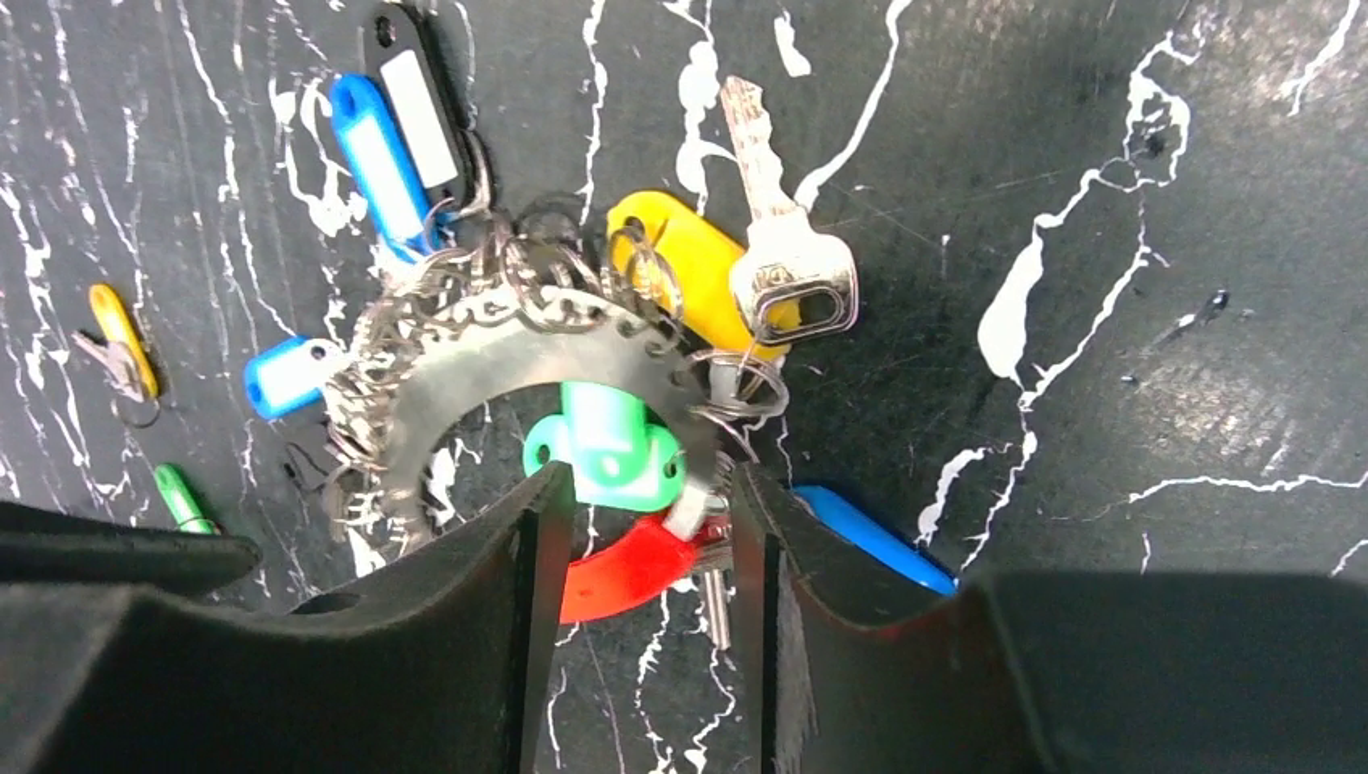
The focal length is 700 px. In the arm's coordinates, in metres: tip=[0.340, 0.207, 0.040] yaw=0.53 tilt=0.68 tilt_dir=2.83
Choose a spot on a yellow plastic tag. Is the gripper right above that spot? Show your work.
Yellow plastic tag: pixel (684, 260)
Going straight down, the gripper lands at: (692, 439)
Error right in the image ≈ -0.002 m
Error up in the image ≈ 0.042 m
Image right, in the arm's axes = (cos(yaw), sin(yaw)) = (cos(0.53), sin(0.53)) = (0.863, 0.506)
Image up, in the arm's axes = (-sin(yaw), cos(yaw)) = (-0.506, 0.863)
Move = error right * image right + error up * image up = -0.002 * (0.863, 0.506) + 0.042 * (-0.506, 0.863) = (-0.023, 0.035) m
Target = tip + move = (0.340, 0.207) + (-0.023, 0.035) = (0.317, 0.242) m
Distance to move = sqrt((-0.023)^2 + 0.035^2) = 0.042 m
Lined up (within 0.02 m)? 0.042 >= 0.02, so no
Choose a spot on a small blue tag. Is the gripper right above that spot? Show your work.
Small blue tag: pixel (292, 376)
Going straight down, the gripper lands at: (692, 439)
Error right in the image ≈ -0.150 m
Error up in the image ≈ -0.009 m (as if seen from straight overhead; perspective puts the point's pixel above the landing spot)
Image right, in the arm's axes = (cos(yaw), sin(yaw)) = (cos(0.53), sin(0.53)) = (0.863, 0.506)
Image up, in the arm's axes = (-sin(yaw), cos(yaw)) = (-0.506, 0.863)
Move = error right * image right + error up * image up = -0.150 * (0.863, 0.506) + (-0.009) * (-0.506, 0.863) = (-0.125, -0.084) m
Target = tip + move = (0.340, 0.207) + (-0.125, -0.084) = (0.215, 0.123) m
Distance to move = sqrt((-0.125)^2 + (-0.084)^2) = 0.151 m
Lined up (within 0.02 m)? 0.151 >= 0.02, so no
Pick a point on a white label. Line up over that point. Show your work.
White label: pixel (420, 100)
Going straight down, the gripper lands at: (692, 439)
Error right in the image ≈ -0.073 m
Error up in the image ≈ 0.074 m
Image right, in the arm's axes = (cos(yaw), sin(yaw)) = (cos(0.53), sin(0.53)) = (0.863, 0.506)
Image up, in the arm's axes = (-sin(yaw), cos(yaw)) = (-0.506, 0.863)
Move = error right * image right + error up * image up = -0.073 * (0.863, 0.506) + 0.074 * (-0.506, 0.863) = (-0.100, 0.027) m
Target = tip + move = (0.340, 0.207) + (-0.100, 0.027) = (0.240, 0.234) m
Distance to move = sqrt((-0.100)^2 + 0.027^2) = 0.104 m
Already lined up (within 0.02 m)? 0.104 >= 0.02, so no
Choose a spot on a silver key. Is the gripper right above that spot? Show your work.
Silver key: pixel (783, 242)
Going straight down, the gripper lands at: (692, 439)
Error right in the image ≈ 0.019 m
Error up in the image ≈ 0.047 m
Image right, in the arm's axes = (cos(yaw), sin(yaw)) = (cos(0.53), sin(0.53)) = (0.863, 0.506)
Image up, in the arm's axes = (-sin(yaw), cos(yaw)) = (-0.506, 0.863)
Move = error right * image right + error up * image up = 0.019 * (0.863, 0.506) + 0.047 * (-0.506, 0.863) = (-0.007, 0.050) m
Target = tip + move = (0.340, 0.207) + (-0.007, 0.050) = (0.333, 0.257) m
Distance to move = sqrt((-0.007)^2 + 0.050^2) = 0.050 m
Lined up (within 0.02 m)? 0.050 >= 0.02, so no
